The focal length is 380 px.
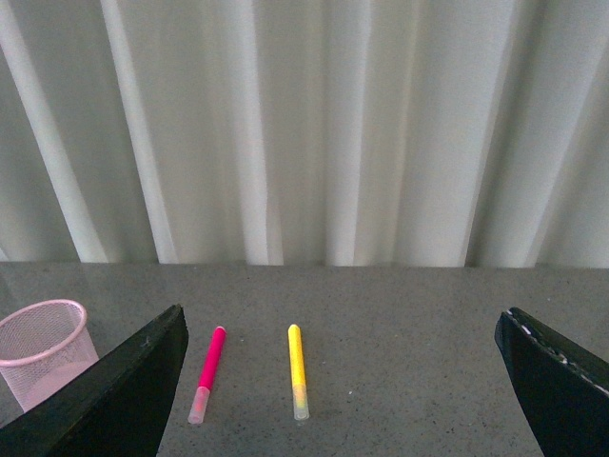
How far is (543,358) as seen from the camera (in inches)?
3.20

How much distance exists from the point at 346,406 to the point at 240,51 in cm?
45.1

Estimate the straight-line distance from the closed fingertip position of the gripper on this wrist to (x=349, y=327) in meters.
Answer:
0.43

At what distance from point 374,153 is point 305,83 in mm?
141

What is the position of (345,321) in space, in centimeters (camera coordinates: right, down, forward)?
(5.7, 12.2, 52.4)

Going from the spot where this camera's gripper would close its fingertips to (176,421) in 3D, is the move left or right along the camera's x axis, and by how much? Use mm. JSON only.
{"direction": "left", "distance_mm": 141}

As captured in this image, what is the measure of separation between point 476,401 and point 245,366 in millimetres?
262

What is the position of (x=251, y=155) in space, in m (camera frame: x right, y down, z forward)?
(-0.079, -0.115, 0.563)

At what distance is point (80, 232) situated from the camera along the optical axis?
24.76 inches

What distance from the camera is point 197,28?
499 mm

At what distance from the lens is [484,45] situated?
1.541ft

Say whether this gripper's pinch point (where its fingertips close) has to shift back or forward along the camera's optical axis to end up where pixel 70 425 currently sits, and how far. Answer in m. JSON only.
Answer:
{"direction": "back", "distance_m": 0.040}

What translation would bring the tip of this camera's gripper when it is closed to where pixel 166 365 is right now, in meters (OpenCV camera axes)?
(-0.040, 0.008, -0.013)

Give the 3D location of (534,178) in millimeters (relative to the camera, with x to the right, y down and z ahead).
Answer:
(343, -82, 562)

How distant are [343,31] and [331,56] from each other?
3.5 cm

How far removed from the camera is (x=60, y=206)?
0.61 m

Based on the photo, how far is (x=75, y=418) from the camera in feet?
0.20

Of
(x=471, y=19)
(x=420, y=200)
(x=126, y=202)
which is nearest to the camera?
(x=471, y=19)

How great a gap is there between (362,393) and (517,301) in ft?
0.98

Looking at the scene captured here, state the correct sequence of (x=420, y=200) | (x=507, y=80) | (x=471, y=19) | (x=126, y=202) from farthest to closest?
(x=126, y=202) > (x=420, y=200) > (x=507, y=80) > (x=471, y=19)

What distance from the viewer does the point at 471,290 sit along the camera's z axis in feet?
1.91

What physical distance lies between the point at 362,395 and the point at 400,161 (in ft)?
1.14

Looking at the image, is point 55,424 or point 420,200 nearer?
point 55,424

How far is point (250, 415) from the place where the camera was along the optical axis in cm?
39.6

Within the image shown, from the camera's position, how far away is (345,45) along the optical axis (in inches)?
19.12

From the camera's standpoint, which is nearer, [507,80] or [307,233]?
[507,80]

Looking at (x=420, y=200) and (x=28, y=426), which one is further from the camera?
(x=420, y=200)
